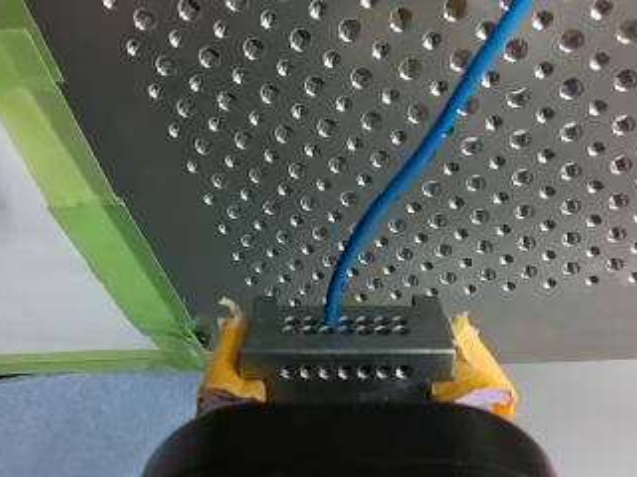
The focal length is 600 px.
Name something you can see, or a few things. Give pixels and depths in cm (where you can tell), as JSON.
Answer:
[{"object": "perforated table", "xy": [608, 199], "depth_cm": 27.0}, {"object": "blue cable", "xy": [399, 187]}]

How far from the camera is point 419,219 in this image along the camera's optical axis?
29.5cm

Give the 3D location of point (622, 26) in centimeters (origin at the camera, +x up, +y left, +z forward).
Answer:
(7.7, -11.1, 21.9)

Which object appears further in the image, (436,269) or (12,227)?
(12,227)

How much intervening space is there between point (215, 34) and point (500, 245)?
0.545 feet

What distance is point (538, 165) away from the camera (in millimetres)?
263

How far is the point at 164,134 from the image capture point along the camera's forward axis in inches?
11.15

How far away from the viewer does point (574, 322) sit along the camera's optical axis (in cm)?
32.7

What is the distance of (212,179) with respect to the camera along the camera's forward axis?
297mm

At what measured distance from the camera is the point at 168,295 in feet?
1.197

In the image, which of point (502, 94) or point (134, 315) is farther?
point (134, 315)

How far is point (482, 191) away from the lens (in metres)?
0.277

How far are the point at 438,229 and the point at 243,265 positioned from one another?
4.36 inches

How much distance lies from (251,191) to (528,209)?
0.134 metres

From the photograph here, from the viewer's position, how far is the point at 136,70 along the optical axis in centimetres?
26.3

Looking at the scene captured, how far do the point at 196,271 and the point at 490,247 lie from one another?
164 mm

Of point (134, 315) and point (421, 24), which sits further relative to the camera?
point (134, 315)

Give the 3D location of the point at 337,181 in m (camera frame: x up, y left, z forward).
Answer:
(0.027, -0.009, 0.287)
